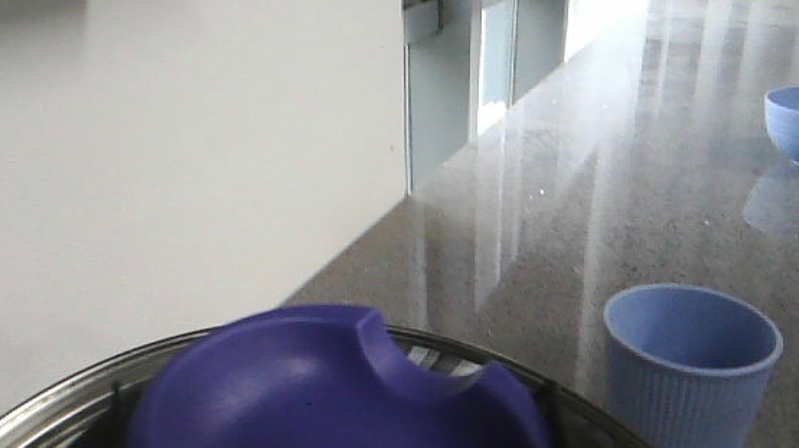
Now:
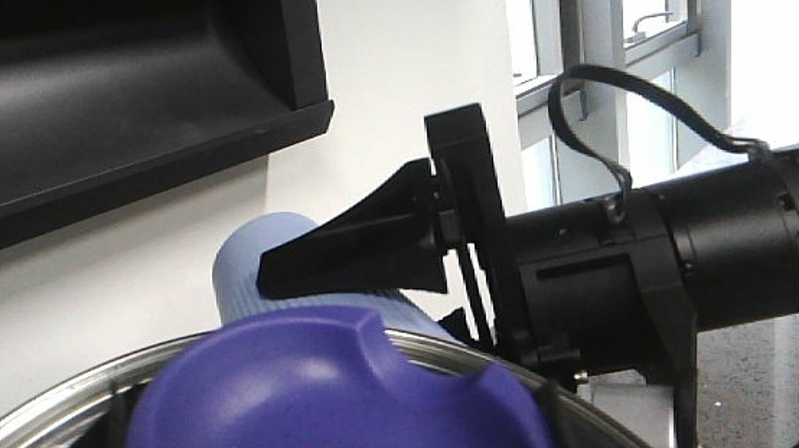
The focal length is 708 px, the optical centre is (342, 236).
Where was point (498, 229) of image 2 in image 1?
moved
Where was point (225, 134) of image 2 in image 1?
out of view
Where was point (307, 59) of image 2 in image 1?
out of view
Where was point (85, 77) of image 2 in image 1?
out of view
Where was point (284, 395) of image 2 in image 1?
moved
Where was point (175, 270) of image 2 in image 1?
out of view
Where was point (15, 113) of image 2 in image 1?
out of view
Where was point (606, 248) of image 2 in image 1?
out of view
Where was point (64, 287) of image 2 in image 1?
out of view
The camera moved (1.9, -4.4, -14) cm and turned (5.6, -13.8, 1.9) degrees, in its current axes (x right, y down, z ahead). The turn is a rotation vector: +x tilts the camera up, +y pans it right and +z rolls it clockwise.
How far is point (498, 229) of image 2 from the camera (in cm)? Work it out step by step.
Same point in image 1: it moved, so can't triangulate
Estimated depth ≈ 22.4 cm
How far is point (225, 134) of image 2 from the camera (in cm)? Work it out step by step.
Same point in image 1: out of view, so can't triangulate
Estimated depth ≈ 45.1 cm
